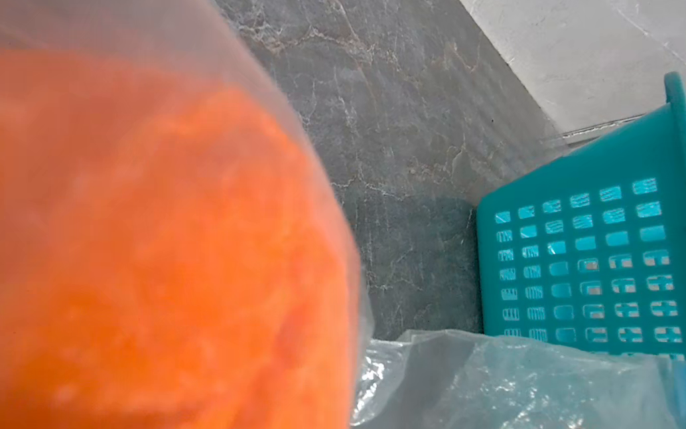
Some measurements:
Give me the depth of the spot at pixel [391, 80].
About 9.0 inches
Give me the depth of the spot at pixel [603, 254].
About 9.5 inches
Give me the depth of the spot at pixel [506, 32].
About 18.1 inches
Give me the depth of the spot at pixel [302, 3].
About 6.9 inches
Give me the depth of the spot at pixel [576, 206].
About 10.0 inches
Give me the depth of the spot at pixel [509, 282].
About 10.7 inches
